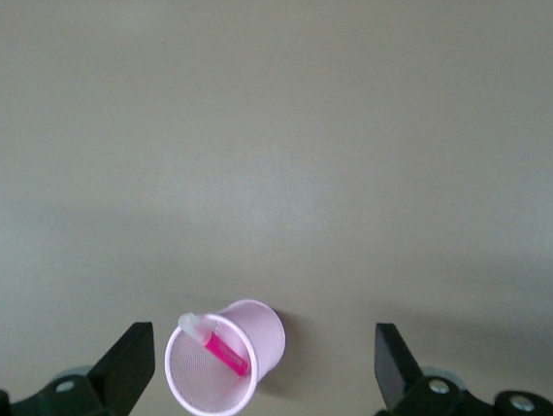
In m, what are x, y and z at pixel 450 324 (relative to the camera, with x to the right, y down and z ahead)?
(0.171, 0.114, 0.364)

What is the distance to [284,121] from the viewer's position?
426mm

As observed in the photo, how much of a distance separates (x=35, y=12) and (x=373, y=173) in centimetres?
53.7

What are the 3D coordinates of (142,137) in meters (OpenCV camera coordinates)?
(-0.171, -0.090, 0.481)

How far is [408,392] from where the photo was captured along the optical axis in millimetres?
104

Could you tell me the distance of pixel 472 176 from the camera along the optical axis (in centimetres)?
36.5

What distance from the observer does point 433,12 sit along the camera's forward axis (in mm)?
383

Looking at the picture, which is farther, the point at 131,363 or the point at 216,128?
the point at 216,128

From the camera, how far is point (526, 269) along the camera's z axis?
34.7cm

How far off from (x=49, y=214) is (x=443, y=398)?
1.799 ft

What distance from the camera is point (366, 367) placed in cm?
38.5

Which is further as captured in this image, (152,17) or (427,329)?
(152,17)

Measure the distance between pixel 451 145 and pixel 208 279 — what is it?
0.304m

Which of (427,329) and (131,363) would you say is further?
(427,329)

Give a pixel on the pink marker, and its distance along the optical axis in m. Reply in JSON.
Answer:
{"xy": [216, 344], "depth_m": 0.367}

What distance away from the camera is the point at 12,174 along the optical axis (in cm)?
54.1

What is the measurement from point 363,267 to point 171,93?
31.4 centimetres

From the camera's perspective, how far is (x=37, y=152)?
53.0cm
